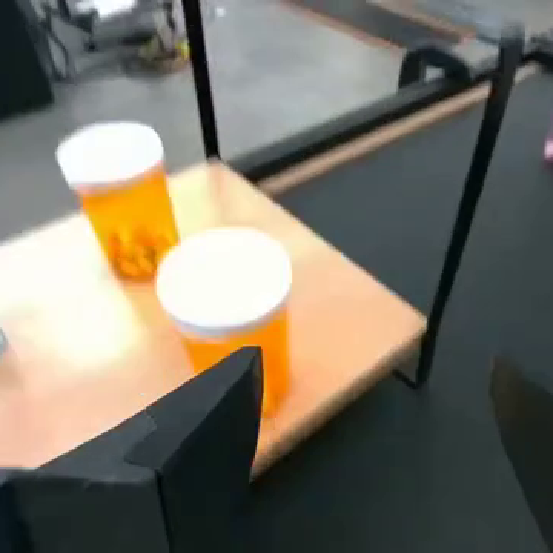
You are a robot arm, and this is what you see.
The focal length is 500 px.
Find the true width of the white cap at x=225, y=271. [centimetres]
4.5 centimetres
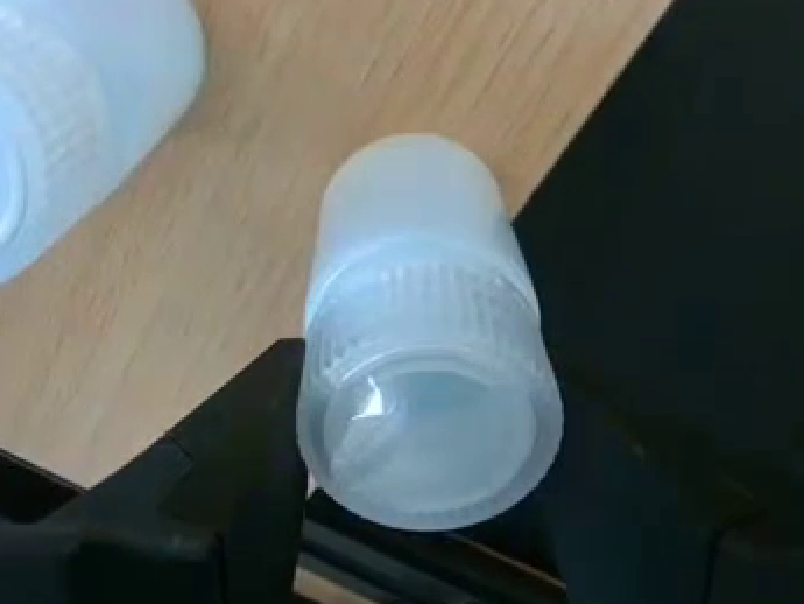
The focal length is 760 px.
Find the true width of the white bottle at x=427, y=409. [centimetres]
3.0 centimetres
